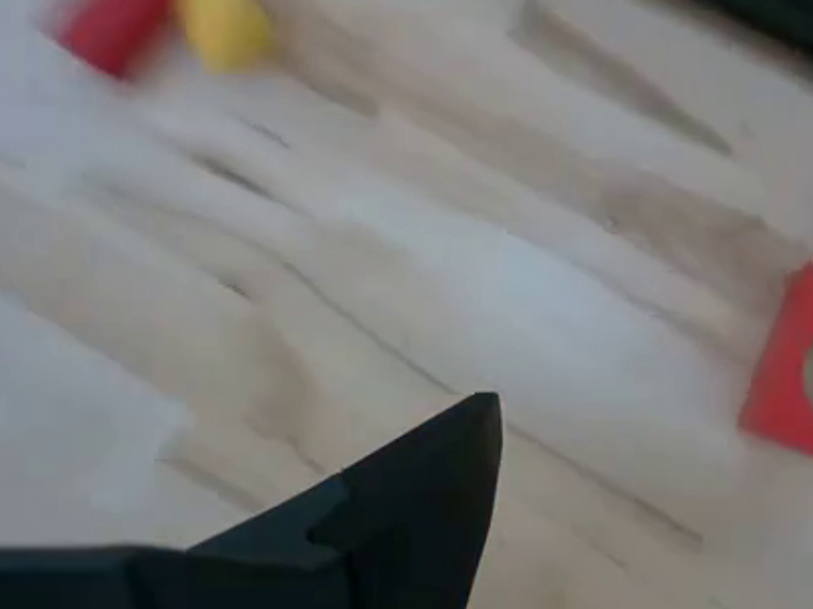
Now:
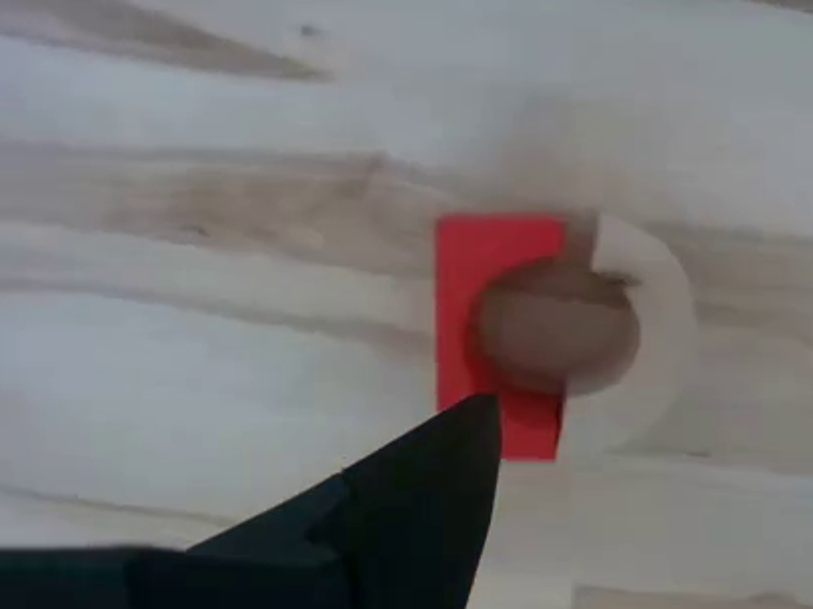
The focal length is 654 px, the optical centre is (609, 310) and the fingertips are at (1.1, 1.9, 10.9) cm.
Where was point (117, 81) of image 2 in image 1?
[607, 114]
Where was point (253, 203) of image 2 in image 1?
[661, 217]
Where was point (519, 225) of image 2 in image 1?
out of view
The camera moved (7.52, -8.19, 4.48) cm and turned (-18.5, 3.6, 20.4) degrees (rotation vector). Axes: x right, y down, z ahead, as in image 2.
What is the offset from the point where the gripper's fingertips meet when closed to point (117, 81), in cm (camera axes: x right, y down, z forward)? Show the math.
Match in image 1: (607, 114)
Lens distortion: small
With the camera's turn undone = (607, 114) rotated by (18.5, -3.6, -20.4) degrees = (440, -124)
Shift in x = 440 - 117 = 323 px
Pixels from centre = 440 - 609 = -169 px
Depth = (focal length · move right - pixels from centre · move ahead) / shift = (654 · 7.52 - (-169) · 4.48) / 323 = (4918.08 - (-757.12)) / 323 = 5675.2 / 323 = 17.6 cm
Right of the camera ≈ -13.5 cm
Down from the camera ≈ -6.3 cm
From the fingertips = (right, down, depth) - fingertips = (-13.5, -6.3, 17.6) - (1.1, 1.9, 10.9) = (-14.6, -8.2, 6.7) cm
Between the fingers? no
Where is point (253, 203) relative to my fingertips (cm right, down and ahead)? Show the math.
Match in image 1: (661, 217)
Lens distortion: small
With the camera's turn undone = (661, 217) rotated by (18.5, -3.6, -20.4) degrees = (544, -19)
Shift in x = 544 - 253 = 291 px
Pixels from centre = 544 - 609 = -65 px
Depth = (focal length · move right - pixels from centre · move ahead) / shift = (654 · 7.52 - (-65) · 4.48) / 291 = (4918.08 - (-291.2)) / 291 = 5209.28 / 291 = 17.9 cm
Right of the camera ≈ -9.9 cm
Down from the camera ≈ -3.0 cm
From the fingertips = (right, down, depth) - fingertips = (-9.9, -3.0, 17.9) - (1.1, 1.9, 10.9) = (-11.0, -4.9, 7.0) cm
Between the fingers? no
